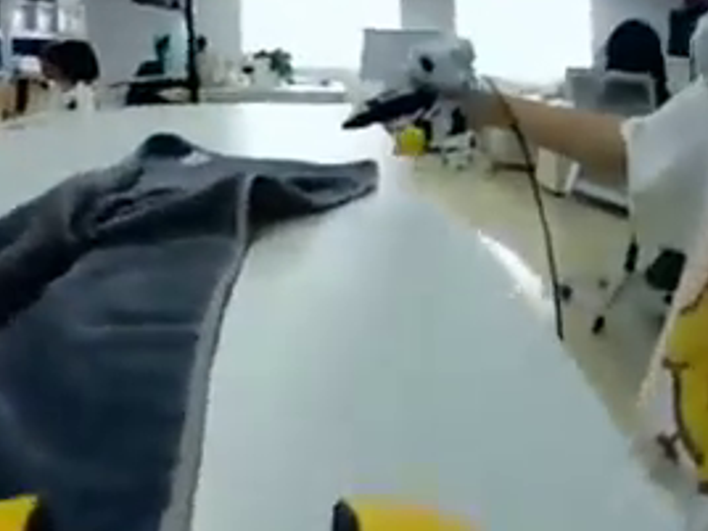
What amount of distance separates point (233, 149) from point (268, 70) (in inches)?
125.79

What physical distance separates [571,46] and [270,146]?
20.645ft

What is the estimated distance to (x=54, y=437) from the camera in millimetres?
165

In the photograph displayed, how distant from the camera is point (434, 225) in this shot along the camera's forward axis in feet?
1.56

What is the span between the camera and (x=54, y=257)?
29.2 cm

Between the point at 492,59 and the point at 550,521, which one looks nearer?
the point at 550,521

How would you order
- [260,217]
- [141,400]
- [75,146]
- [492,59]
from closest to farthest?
[141,400] < [260,217] < [75,146] < [492,59]

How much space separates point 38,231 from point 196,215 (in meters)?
0.13

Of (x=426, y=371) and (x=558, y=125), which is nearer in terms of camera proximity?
(x=426, y=371)

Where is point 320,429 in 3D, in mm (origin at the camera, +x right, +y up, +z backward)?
(-11, -61, -203)

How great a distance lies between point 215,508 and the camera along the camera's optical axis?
0.517ft

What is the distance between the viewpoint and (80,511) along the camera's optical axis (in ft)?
0.45

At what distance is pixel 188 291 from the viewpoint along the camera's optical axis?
296mm

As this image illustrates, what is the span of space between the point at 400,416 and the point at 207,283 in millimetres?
147

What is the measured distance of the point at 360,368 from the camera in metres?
0.25

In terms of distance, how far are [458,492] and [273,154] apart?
69.3 cm

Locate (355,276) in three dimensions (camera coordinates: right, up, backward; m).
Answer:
(0.001, -0.007, -0.355)

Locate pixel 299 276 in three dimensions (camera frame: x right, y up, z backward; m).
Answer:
(-0.034, -0.007, -0.353)

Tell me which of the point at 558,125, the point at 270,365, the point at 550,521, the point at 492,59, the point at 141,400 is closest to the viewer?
the point at 550,521

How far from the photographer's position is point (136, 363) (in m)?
0.22

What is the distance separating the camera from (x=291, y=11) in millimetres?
5847

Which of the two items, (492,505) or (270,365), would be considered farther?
(270,365)

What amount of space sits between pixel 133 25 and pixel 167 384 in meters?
6.25
